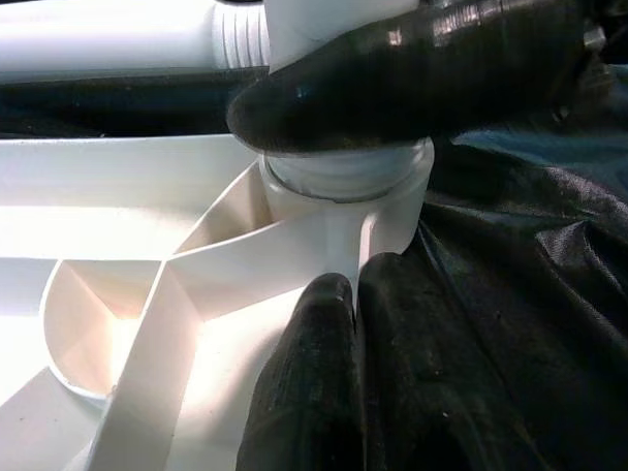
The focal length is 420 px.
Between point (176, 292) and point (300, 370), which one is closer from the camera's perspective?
point (300, 370)

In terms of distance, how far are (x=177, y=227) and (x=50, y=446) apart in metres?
0.09

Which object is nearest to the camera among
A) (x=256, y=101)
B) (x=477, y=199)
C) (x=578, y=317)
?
(x=256, y=101)

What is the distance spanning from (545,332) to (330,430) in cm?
8.5

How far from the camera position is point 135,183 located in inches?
6.57

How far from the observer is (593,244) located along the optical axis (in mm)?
124

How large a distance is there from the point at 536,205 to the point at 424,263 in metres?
0.05

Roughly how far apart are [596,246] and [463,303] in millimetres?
45

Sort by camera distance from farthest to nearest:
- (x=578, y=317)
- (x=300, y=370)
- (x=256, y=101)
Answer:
1. (x=578, y=317)
2. (x=256, y=101)
3. (x=300, y=370)

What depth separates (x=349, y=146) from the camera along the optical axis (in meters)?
0.09

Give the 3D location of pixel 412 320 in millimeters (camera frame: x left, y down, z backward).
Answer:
(-16, 13, -66)

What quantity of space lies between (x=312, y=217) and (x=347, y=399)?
0.06 m

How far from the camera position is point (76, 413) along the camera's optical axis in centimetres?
11.3

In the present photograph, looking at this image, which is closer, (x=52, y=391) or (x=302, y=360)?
(x=302, y=360)

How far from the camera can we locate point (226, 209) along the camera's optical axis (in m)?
0.14

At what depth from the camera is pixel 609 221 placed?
12.9 cm

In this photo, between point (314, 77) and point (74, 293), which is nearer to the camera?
point (314, 77)

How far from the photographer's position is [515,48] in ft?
0.24

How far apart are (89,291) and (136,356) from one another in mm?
38

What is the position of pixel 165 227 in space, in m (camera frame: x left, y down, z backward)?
(0.064, -0.003, -0.182)

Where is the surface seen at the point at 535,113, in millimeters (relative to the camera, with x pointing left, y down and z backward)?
(-44, -24, -83)

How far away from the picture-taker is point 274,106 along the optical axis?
0.08m

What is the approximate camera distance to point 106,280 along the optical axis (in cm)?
12.6
